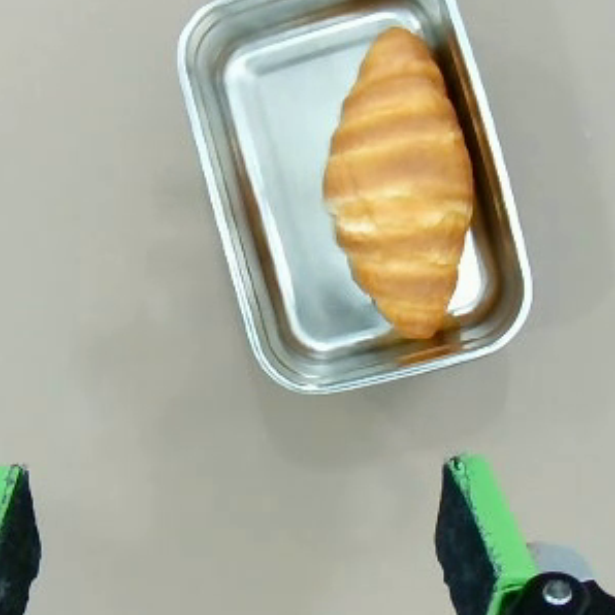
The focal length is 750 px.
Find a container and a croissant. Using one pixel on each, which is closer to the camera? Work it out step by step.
Container: pixel (269, 56), depth ≈ 37.2 cm
Croissant: pixel (399, 180), depth ≈ 32.2 cm
Compare the depths: 32.2 < 37.2
Answer: croissant
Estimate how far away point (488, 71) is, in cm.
35.2
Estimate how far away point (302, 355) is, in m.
0.38
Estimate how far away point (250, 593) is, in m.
0.40
